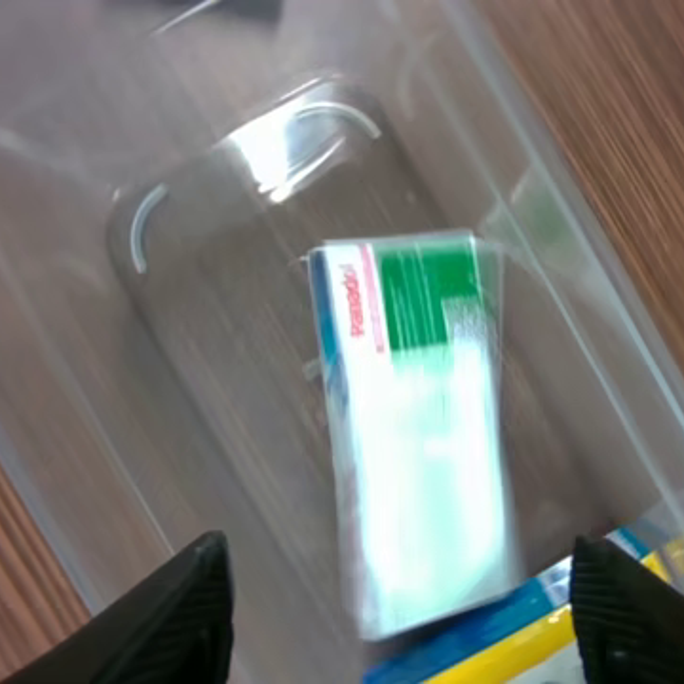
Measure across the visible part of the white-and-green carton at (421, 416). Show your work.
True size ≈ 12.7 cm
Edges: (402, 238), (444, 616)
Size in the image = √((444 − 402)² + (616 − 238)²) = 380 px
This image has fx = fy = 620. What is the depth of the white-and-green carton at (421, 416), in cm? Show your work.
Distance = focal length × true size / size in the image = 620 × 12.7 / 380 = 20.7 cm
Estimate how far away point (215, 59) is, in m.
0.226
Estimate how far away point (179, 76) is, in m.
0.225
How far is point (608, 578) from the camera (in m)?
0.080
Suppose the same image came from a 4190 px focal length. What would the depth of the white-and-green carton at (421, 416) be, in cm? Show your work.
Distance = focal length × true size / size in the image = 4190 × 12.7 / 380 = 140.0 cm
